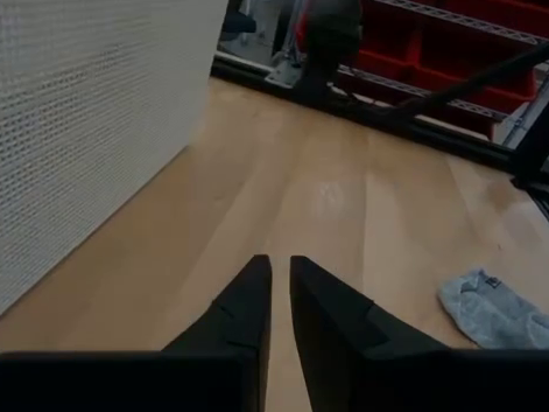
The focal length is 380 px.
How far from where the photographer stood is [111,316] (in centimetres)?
22.0

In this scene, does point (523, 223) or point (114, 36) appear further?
point (523, 223)

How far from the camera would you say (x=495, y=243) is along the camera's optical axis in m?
0.42

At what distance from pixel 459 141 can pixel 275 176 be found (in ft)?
1.25

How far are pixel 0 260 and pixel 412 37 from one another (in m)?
1.97

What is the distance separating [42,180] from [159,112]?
0.432 feet

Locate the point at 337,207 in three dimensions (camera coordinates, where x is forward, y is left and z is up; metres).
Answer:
(0.396, -0.064, -0.001)

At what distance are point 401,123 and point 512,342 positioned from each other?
40.9 cm

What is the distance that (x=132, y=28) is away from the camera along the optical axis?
0.695ft

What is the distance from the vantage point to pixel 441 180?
0.53m

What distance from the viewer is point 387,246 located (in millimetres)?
362

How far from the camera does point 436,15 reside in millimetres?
1602

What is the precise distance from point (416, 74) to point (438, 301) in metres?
1.64

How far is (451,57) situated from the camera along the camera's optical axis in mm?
1791

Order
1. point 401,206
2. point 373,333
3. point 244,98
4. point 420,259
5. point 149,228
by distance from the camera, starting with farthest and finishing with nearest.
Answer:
point 244,98 → point 401,206 → point 420,259 → point 149,228 → point 373,333

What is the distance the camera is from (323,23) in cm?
57.7

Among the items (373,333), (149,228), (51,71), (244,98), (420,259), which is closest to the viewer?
(373,333)

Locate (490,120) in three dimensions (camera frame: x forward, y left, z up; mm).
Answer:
(1825, -1001, 396)

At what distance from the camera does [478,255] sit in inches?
15.57

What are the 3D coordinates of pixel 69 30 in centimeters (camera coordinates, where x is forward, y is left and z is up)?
(16.3, 9.2, 7.9)

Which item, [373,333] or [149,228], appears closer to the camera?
[373,333]

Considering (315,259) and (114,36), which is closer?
(114,36)

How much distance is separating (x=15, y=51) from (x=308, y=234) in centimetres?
25.7
